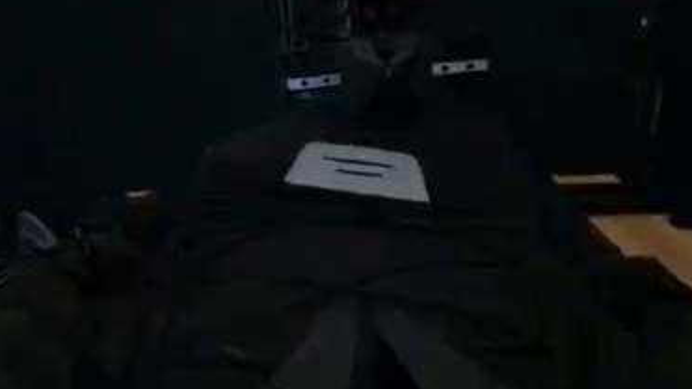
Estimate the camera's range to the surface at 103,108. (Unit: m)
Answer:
1.37 meters
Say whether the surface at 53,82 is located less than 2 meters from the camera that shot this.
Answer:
yes
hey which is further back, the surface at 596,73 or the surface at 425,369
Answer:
the surface at 596,73
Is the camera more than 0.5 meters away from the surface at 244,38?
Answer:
yes
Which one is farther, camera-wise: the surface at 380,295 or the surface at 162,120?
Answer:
the surface at 162,120
